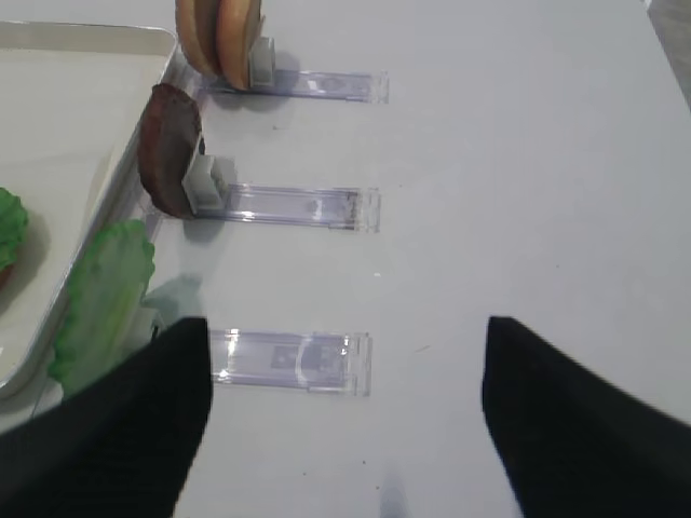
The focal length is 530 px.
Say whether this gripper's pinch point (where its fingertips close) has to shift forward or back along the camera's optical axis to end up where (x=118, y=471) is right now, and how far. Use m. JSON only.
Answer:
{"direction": "back", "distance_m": 0.046}

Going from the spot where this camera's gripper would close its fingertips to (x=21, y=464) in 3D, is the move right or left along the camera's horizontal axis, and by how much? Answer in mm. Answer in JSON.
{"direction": "left", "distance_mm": 38}

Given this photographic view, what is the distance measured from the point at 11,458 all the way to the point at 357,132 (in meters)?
0.419

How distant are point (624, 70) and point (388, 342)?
0.377 metres

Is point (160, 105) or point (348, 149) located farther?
point (348, 149)

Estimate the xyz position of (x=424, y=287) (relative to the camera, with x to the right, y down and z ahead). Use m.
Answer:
(0.053, 0.032, 0.369)

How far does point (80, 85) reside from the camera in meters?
0.492

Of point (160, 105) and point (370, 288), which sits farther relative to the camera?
point (370, 288)

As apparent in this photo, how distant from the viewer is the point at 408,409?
12.50 inches

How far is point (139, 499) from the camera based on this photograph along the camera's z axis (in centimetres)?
8.5

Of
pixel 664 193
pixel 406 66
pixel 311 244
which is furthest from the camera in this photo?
pixel 406 66

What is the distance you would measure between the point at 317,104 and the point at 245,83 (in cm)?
6.7

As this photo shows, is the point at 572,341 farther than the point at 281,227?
No

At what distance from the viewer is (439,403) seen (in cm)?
32.0

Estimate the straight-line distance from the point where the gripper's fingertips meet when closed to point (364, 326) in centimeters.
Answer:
23.0

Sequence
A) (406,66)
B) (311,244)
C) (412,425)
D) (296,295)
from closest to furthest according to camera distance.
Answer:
(412,425) → (296,295) → (311,244) → (406,66)

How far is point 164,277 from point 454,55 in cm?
35.4

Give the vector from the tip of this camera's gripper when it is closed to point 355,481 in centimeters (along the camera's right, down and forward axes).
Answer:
(0.4, 10.7, 17.1)

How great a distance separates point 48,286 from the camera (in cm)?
36.3

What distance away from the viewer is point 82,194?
1.352 ft

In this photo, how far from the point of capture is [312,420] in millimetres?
314

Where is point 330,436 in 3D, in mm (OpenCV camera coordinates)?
(-10, 113, 308)

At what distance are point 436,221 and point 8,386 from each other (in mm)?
299

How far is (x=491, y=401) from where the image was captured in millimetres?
116

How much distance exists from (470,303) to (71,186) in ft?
1.042

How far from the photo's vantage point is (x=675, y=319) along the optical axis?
1.168 feet

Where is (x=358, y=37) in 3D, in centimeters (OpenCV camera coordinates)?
(1.1, -21.3, 54.8)
